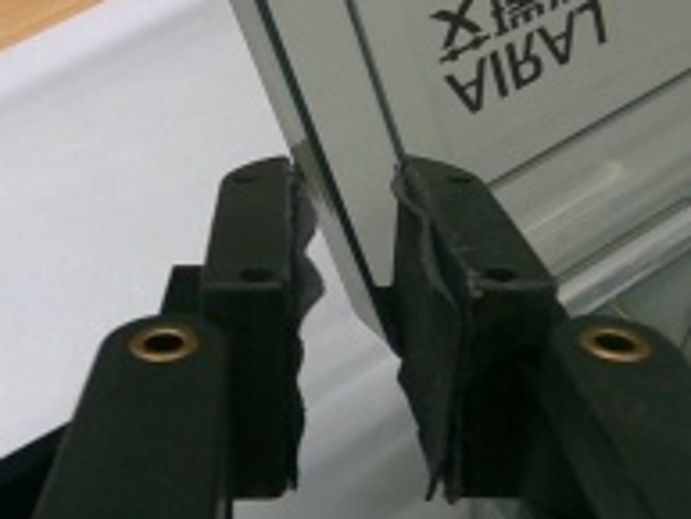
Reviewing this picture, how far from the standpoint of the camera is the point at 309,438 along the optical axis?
138mm

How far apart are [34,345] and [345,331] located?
0.063 meters

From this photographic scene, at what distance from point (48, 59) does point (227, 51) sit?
51 millimetres

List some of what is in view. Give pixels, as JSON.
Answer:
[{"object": "printed label", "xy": [528, 30]}]

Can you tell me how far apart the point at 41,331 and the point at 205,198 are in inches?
1.80

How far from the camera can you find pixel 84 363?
0.494ft

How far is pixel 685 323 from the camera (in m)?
0.118

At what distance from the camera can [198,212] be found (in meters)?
0.171

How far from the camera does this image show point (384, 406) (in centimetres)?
14.1

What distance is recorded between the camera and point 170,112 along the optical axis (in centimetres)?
19.1

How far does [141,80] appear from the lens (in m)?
0.199

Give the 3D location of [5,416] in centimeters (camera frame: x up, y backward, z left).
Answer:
(-3.0, -14.5, 6.5)

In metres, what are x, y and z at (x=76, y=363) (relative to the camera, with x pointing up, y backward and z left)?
(-0.021, -0.151, 0.053)

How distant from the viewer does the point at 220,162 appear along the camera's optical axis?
0.179m
